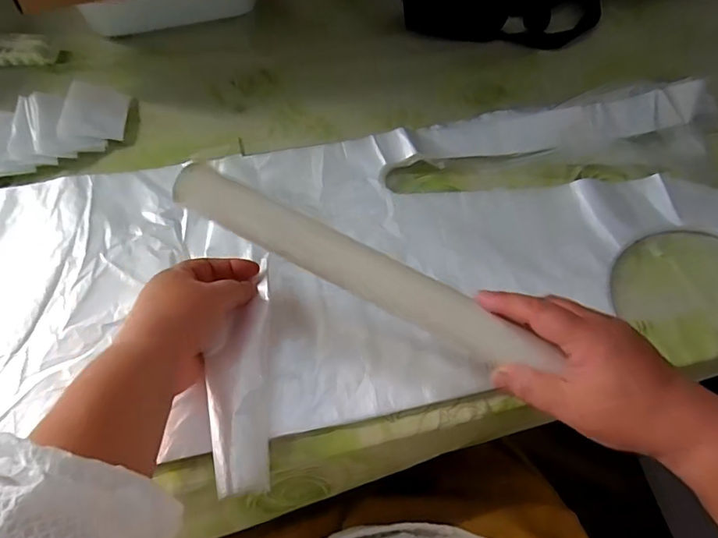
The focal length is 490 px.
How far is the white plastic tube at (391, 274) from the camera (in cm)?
37.7
